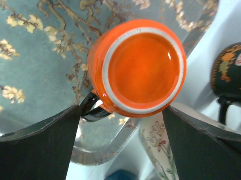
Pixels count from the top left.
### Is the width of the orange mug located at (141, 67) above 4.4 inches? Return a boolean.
False

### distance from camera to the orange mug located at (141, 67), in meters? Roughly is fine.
0.12

